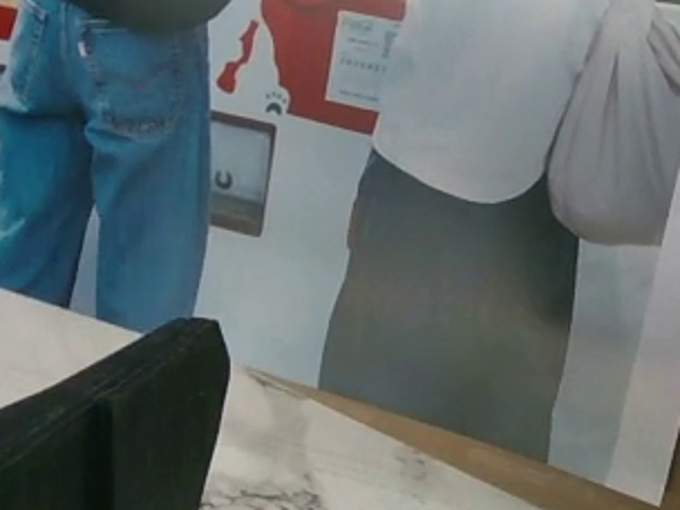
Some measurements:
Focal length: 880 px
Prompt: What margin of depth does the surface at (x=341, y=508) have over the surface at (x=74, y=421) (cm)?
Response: 15.6 cm

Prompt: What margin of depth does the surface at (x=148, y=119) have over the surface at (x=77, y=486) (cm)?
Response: 15.8 cm

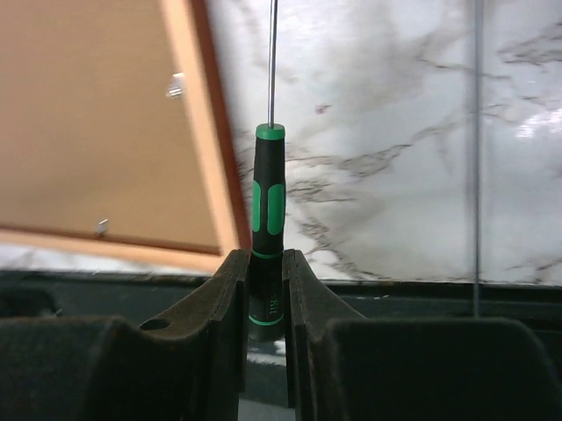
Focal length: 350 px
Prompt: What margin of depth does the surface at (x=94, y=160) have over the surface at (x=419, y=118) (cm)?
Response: 8.7 cm

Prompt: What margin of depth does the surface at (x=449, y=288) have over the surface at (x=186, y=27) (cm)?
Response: 2.6 cm

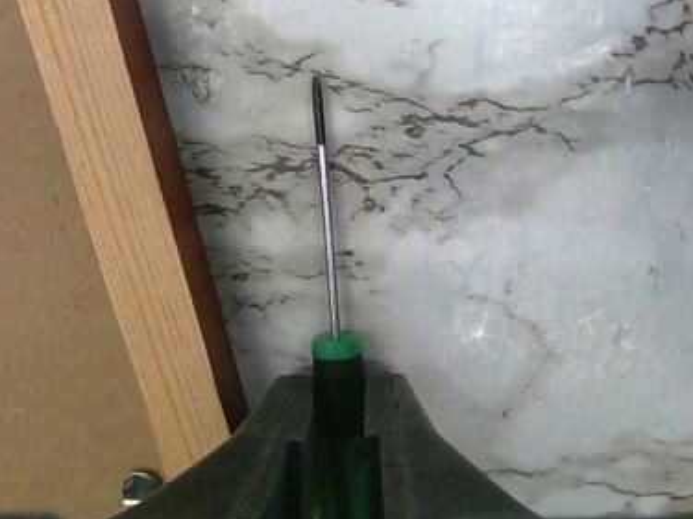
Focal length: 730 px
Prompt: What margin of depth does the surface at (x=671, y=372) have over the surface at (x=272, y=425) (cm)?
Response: 4.1 cm

